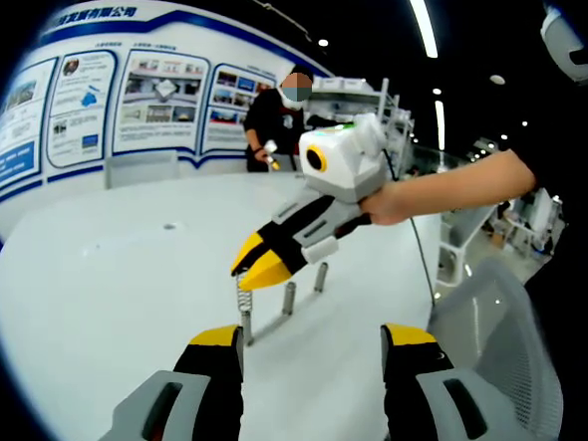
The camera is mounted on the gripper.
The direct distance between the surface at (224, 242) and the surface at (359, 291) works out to 31.4 cm.
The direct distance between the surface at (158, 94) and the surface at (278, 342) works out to 227.8 cm.
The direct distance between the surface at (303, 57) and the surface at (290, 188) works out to 275.2 cm.
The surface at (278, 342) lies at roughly 24.4 cm from the camera.
